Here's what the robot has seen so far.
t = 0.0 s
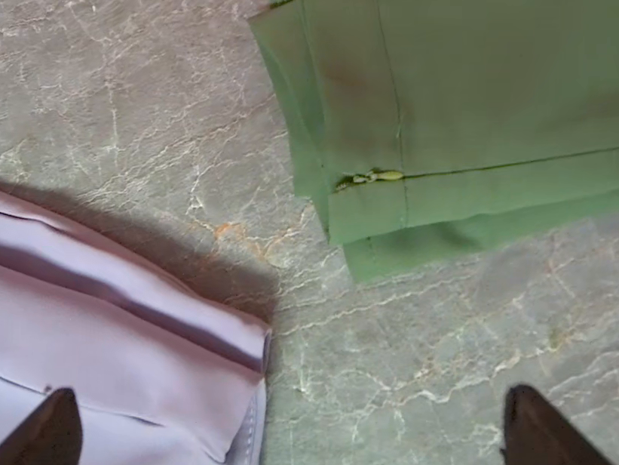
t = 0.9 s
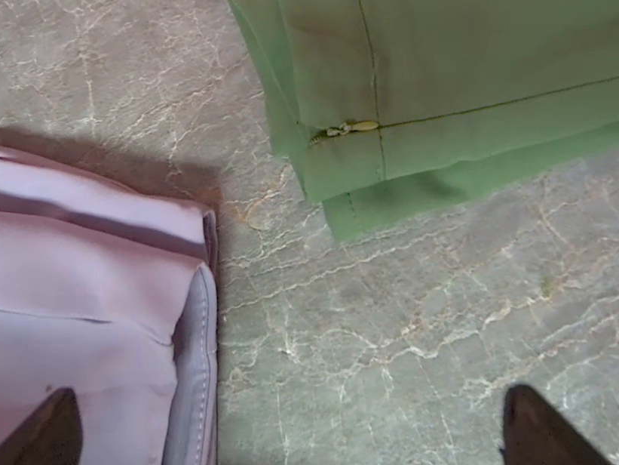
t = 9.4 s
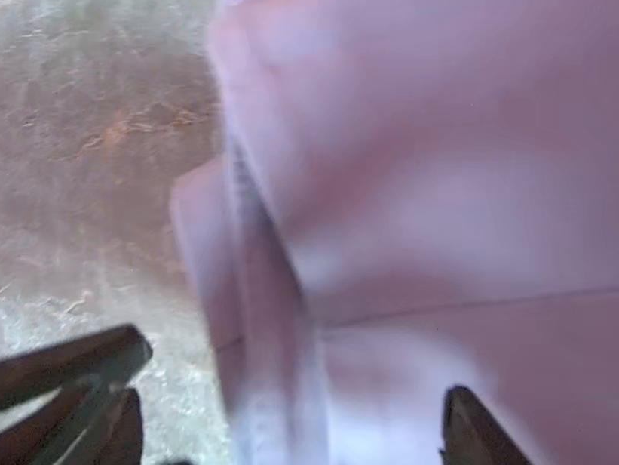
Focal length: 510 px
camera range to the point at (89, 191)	9.3 in
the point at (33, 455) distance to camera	5.4 in
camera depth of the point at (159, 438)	8.8 in
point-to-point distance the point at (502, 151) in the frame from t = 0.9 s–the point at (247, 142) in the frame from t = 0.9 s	4.8 in
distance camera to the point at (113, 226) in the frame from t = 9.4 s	9.0 in
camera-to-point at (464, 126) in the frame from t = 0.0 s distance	9.1 in
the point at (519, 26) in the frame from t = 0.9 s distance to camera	8.2 in
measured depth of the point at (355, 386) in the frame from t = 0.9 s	9.8 in
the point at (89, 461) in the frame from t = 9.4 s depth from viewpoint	3.3 in
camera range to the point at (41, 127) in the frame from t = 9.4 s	10.0 in
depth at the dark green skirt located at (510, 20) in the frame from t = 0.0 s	9.1 in
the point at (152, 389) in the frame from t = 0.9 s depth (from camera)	9.7 in
